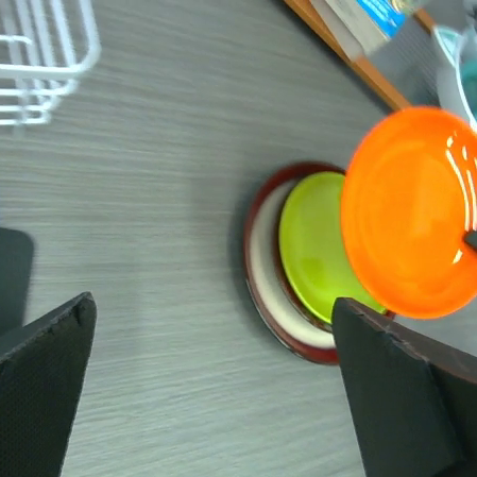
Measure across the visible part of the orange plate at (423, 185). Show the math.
Real size ~ 14.5 cm
Opposite edges: (396, 312), (448, 113)
Size in pixels = sqrt((448 - 396)**2 + (312 - 113)**2) = 206 px
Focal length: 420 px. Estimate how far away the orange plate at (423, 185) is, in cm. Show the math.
Distance = focal length * real size / size in pixels = 420 * 14.5 / 206 = 29.6 cm
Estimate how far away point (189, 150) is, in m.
0.376
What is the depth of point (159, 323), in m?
0.335
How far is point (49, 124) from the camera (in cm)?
32.0
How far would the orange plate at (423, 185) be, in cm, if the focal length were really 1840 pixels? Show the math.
Distance = focal length * real size / size in pixels = 1840 * 14.5 / 206 = 129.5 cm
